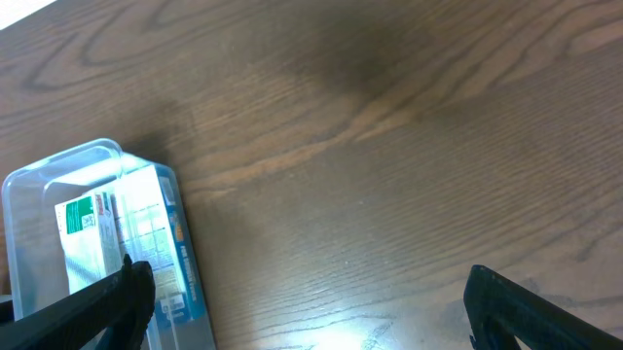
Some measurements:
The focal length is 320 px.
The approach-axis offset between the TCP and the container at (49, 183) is 21.2 cm.
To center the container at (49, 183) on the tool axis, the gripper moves 26.6 cm to the left and 7.0 cm down.
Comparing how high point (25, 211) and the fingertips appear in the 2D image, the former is higher.
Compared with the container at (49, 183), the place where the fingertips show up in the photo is lower.
